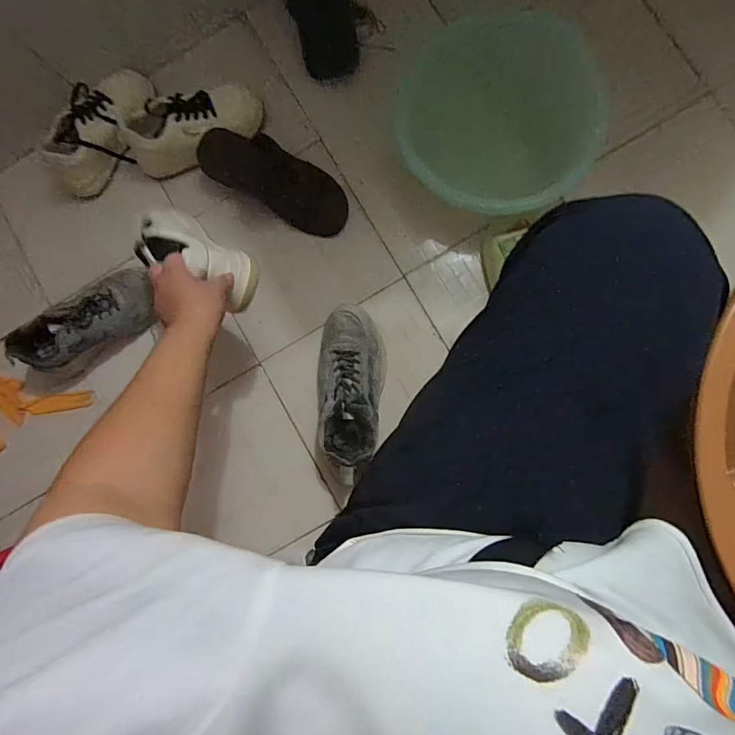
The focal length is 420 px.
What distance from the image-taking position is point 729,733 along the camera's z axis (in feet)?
0.532

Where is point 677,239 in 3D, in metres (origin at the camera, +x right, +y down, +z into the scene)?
(0.217, -0.089, 0.297)

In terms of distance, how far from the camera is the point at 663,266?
307mm

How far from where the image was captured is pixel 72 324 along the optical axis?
0.718m

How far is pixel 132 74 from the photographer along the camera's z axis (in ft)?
2.638

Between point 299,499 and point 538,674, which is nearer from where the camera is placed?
point 538,674

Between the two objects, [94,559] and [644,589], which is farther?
[644,589]

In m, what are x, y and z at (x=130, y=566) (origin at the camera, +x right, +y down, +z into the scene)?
(-0.121, 0.102, 0.217)

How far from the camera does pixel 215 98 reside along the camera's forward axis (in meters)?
0.744

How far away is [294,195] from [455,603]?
0.705 meters

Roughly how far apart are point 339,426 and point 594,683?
0.519 metres

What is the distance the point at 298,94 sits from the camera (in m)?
0.803

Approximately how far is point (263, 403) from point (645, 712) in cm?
68.5

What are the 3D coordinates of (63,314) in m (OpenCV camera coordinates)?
(-0.512, -0.088, 0.714)

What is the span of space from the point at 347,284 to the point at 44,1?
672mm

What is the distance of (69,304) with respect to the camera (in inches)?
28.51

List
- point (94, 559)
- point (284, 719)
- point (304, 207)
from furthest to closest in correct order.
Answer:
point (304, 207) > point (94, 559) > point (284, 719)

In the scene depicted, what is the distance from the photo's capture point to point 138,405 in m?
0.367

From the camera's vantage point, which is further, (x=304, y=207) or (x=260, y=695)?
(x=304, y=207)

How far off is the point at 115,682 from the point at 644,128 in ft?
3.379

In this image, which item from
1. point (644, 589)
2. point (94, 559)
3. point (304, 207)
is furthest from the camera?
point (304, 207)

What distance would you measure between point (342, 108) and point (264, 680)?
879 millimetres

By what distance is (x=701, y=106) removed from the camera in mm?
753
